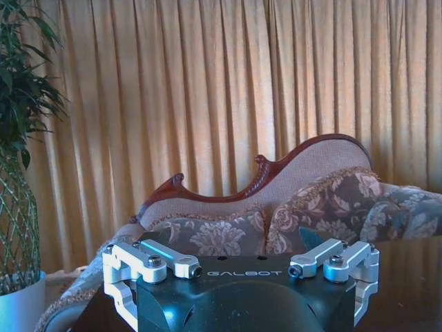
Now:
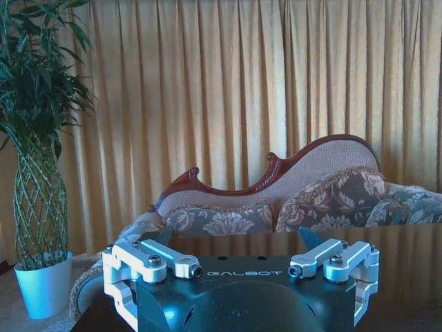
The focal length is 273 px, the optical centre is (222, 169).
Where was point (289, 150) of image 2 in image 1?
[278, 152]
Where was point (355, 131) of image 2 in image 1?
[344, 130]
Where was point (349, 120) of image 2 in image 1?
[338, 119]
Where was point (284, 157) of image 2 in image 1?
[274, 159]
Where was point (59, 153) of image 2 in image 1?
[27, 162]
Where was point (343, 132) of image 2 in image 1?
[332, 131]
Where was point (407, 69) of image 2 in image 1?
[394, 65]
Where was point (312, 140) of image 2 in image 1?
[301, 140]
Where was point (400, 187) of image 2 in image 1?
[396, 187]
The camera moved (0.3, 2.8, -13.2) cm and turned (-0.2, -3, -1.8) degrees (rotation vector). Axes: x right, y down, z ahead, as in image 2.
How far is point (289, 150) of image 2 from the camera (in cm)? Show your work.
Match in image 1: (278, 152)
Lens distortion: small
With the camera's turn undone = (278, 152) rotated by (0.2, 3, 1.8) degrees = (294, 153)
Parallax in x = 294 - 289 = 5 px, too small to triangulate
Depth by eye ≈ 246.5 cm
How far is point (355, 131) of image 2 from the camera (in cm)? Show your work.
Match in image 1: (344, 130)
Lens distortion: small
With the camera's turn undone = (344, 130) rotated by (0.2, 3, 1.8) degrees = (363, 132)
Parallax in x = 363 - 355 = 8 px, too small to triangulate
Depth by eye ≈ 252.5 cm
